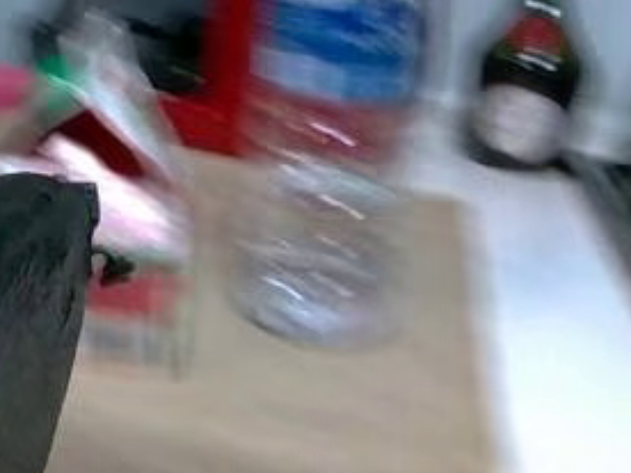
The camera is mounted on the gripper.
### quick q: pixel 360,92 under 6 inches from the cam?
No.

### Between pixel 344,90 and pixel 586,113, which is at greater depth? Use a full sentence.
Between pixel 344,90 and pixel 586,113, the object deeper in the scene is pixel 586,113.

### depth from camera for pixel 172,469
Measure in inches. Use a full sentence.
The distance from the camera to pixel 172,469 comes out to 11.7 inches.

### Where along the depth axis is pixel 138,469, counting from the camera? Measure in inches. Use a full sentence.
Pixel 138,469 sits 11.7 inches from the camera.

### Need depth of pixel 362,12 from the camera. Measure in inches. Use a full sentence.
From the viewpoint of this photo, pixel 362,12 is 12.8 inches away.

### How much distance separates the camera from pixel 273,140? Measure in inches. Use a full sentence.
Pixel 273,140 sits 13.9 inches from the camera.

